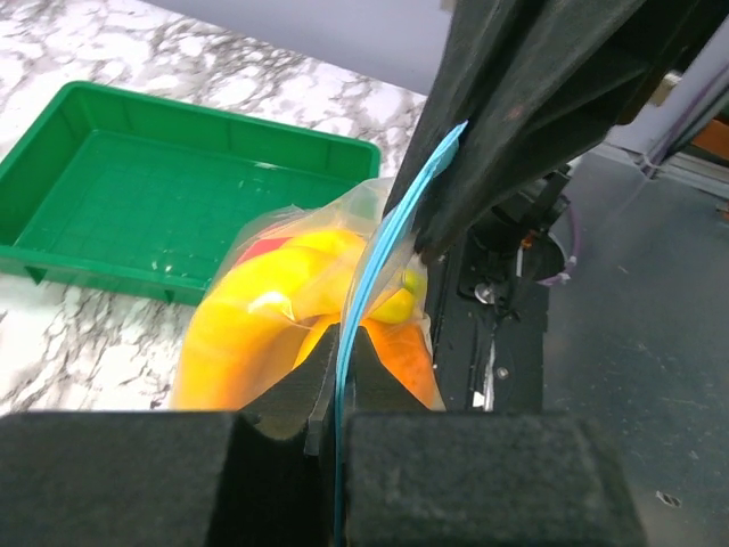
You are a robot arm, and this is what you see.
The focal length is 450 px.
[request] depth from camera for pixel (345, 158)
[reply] Approximately 55.9 centimeters.
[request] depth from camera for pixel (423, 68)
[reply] Approximately 73.5 centimeters.
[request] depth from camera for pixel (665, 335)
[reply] Approximately 55.2 centimeters.
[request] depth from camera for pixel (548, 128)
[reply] Approximately 13.0 centimeters.
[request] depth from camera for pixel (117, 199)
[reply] Approximately 50.4 centimeters.
